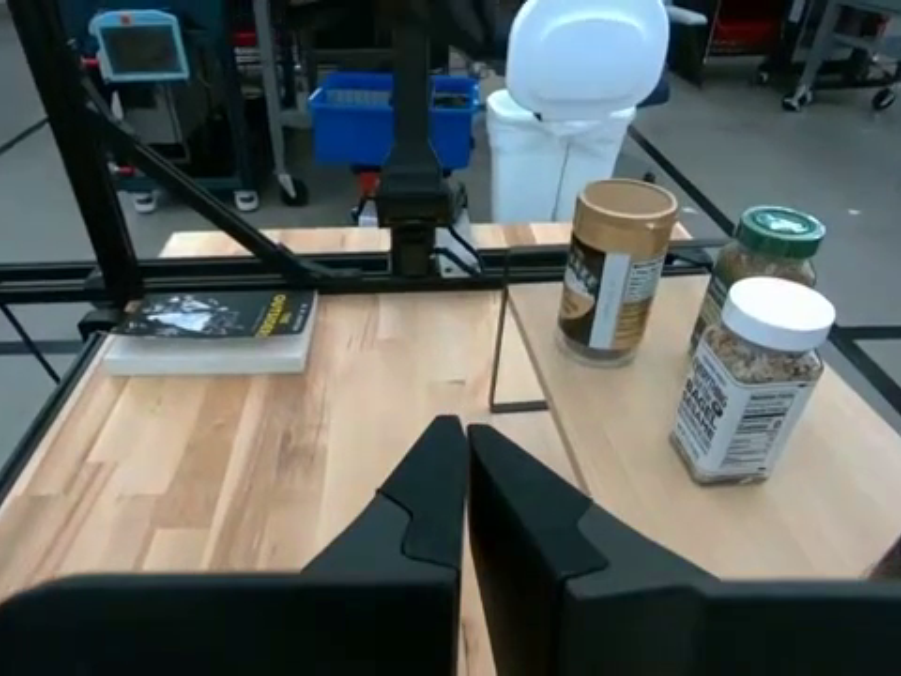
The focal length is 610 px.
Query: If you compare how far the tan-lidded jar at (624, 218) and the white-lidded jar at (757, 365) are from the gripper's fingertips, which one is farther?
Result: the tan-lidded jar
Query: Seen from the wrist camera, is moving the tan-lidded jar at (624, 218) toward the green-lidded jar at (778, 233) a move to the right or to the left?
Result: right
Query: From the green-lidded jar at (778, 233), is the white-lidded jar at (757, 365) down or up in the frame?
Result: down
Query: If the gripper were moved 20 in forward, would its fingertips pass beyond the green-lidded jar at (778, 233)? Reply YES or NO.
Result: YES
